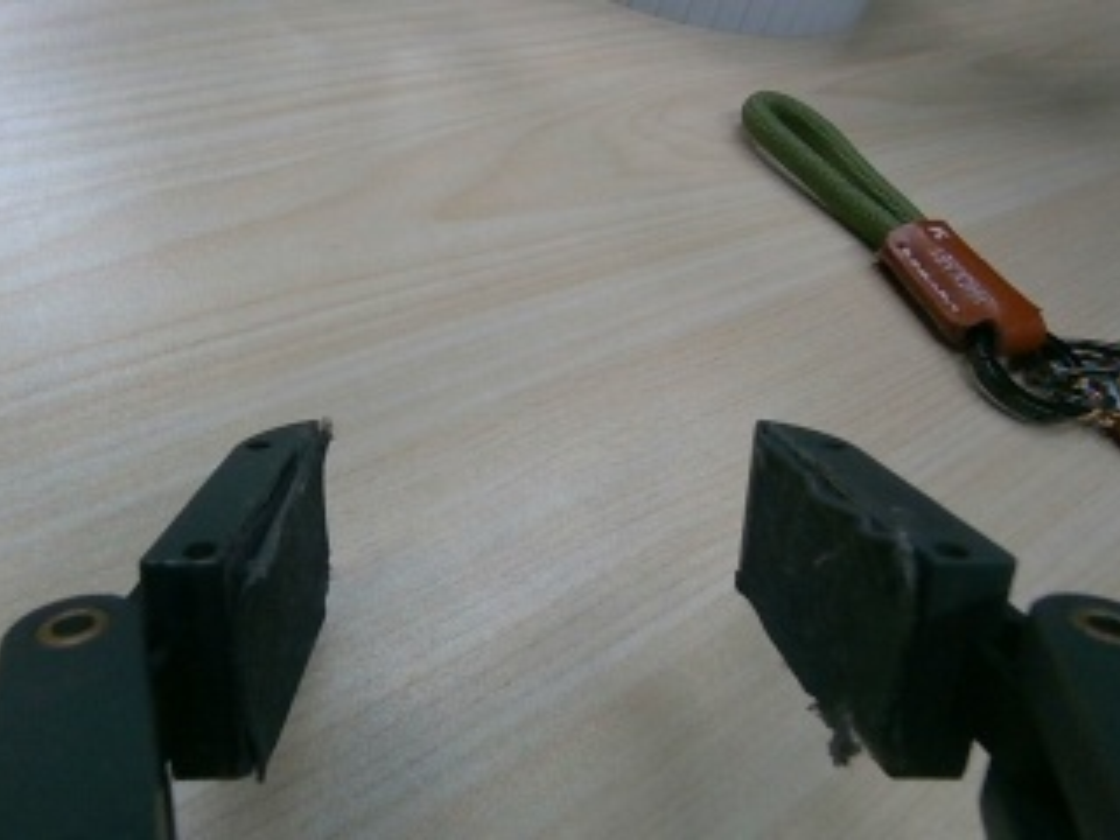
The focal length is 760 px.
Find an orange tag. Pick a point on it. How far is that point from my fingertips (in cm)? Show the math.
Where the fingertips would meet: pixel (540, 470), depth ≈ 11.4 cm
Orange tag: pixel (943, 271), depth ≈ 17.8 cm
Forward = object depth - fingertip depth = 17.8 - 11.4 = 6.4 cm
Right of the fingertips ≈ 10.0 cm
Down from the fingertips ≈ -4.3 cm
Total distance = sqrt(forward^2 + right^2 + down^2) = sqrt(6.4^2 + 10.0^2 + (-4.3)^2) = 12.6 cm
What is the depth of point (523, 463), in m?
0.136
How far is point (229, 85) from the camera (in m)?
0.193
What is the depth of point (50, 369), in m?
0.131
